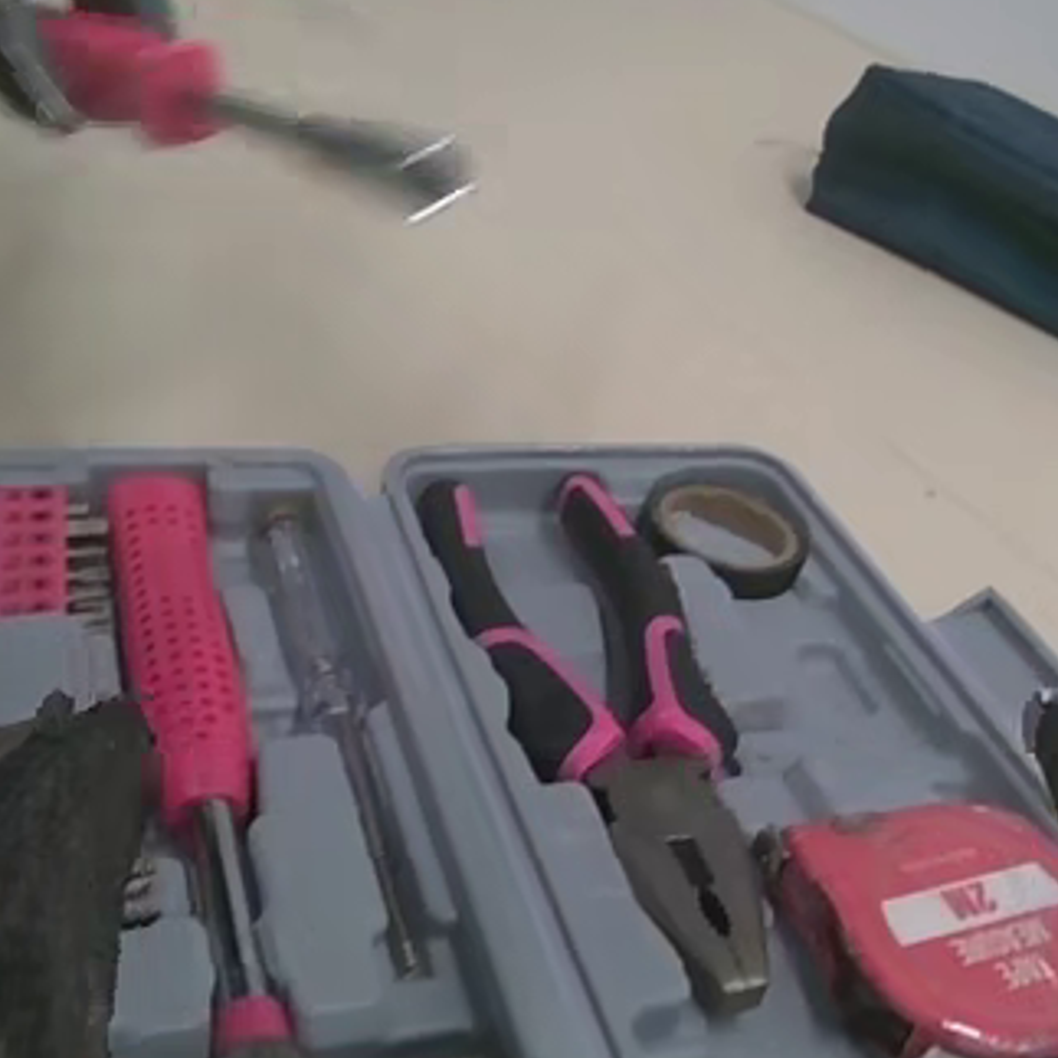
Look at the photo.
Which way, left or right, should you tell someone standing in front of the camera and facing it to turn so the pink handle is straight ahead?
right
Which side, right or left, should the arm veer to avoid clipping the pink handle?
right
